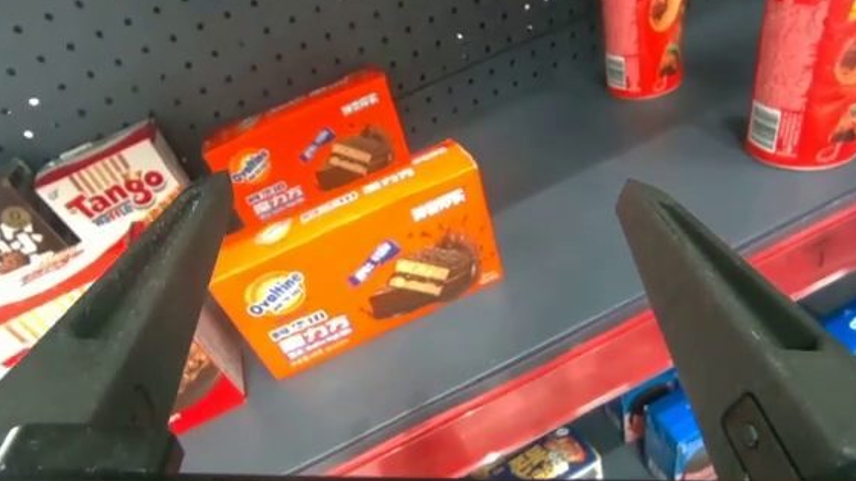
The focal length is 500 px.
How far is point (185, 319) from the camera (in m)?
0.097
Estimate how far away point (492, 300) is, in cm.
34.7
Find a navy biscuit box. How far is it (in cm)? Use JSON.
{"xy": [624, 411], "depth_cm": 61.9}
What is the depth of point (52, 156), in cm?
43.5
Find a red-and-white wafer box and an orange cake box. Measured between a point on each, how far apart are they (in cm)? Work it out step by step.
Red-and-white wafer box: at (107, 179), depth ≈ 40.4 cm
Orange cake box: at (352, 267), depth ≈ 31.1 cm
Gap across the image ≈ 21.4 cm
Depth gap = 40.4 − 31.1 = 9.3 cm
Straight-line distance = √(gap across the image² + depth gap²) = √(21.4² + 9.3²) = 23.3 cm
